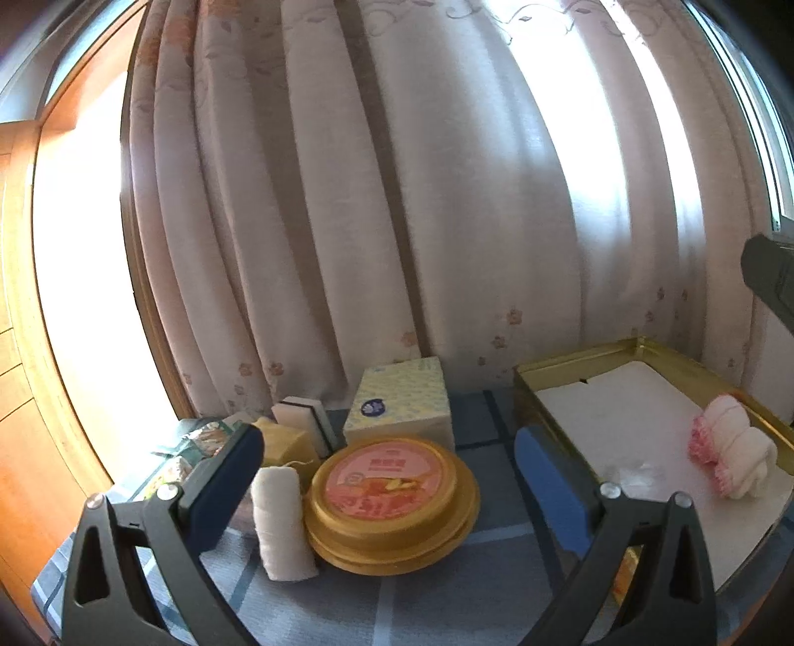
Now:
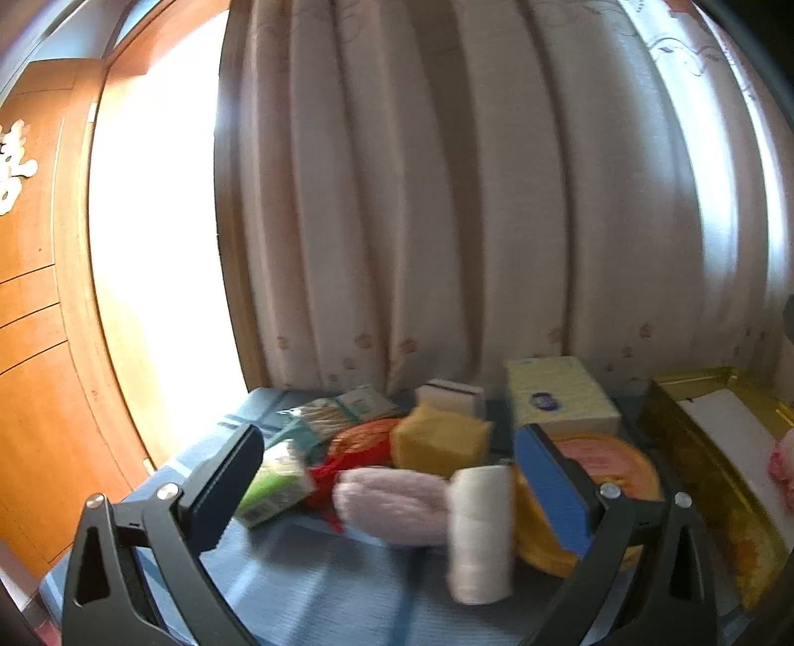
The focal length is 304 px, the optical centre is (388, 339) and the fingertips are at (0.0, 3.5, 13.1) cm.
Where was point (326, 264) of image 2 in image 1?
[203, 309]
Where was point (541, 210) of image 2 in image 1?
[366, 224]
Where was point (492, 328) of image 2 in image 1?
[343, 342]
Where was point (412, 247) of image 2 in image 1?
[255, 285]
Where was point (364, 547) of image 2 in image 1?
[229, 536]
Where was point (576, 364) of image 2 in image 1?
[430, 365]
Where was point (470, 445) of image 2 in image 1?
[281, 451]
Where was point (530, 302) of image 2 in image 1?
[373, 313]
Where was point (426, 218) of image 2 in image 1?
[262, 257]
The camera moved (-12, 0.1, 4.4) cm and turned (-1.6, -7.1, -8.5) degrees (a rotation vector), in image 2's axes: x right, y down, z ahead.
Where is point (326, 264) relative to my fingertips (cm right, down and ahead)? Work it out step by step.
Same point in image 1: (203, 309)
Lens distortion: too large to triangulate
Depth by eye ≈ 31.1 cm
Right of the camera ≈ -6.6 cm
Down from the camera ≈ -8.0 cm
From the fingertips = (right, down, depth) - fingertips = (-6.6, -8.0, 31.1) - (0.0, 3.5, 13.1) = (-6.6, -11.5, 18.0) cm
Would the fingertips close on that exact spot? no
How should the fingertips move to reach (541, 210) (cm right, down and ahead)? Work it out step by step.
Same point in image 1: (366, 224)
Lens distortion: too large to triangulate
Depth by eye ≈ 25.3 cm
Right of the camera ≈ 15.1 cm
Down from the camera ≈ -12.7 cm
From the fingertips = (right, down, depth) - fingertips = (15.1, -12.7, 25.3) - (0.0, 3.5, 13.1) = (15.1, -16.2, 12.2) cm
Would the fingertips close on that exact spot? no
